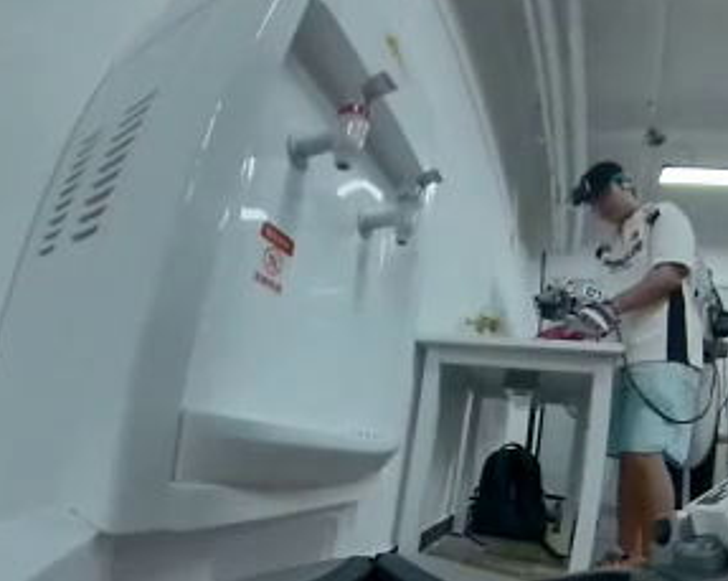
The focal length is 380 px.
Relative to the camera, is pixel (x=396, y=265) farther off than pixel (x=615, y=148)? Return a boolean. False
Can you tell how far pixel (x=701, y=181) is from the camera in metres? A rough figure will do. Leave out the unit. 2.8
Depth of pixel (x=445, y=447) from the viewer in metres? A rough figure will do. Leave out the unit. 1.4
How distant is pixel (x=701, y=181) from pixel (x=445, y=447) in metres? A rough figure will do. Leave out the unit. 3.5
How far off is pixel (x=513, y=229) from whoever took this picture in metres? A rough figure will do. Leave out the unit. 3.2
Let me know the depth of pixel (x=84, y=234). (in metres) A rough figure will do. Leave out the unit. 0.2
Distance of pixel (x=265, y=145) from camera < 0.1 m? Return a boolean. False
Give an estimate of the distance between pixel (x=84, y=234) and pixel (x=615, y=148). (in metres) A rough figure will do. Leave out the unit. 4.6
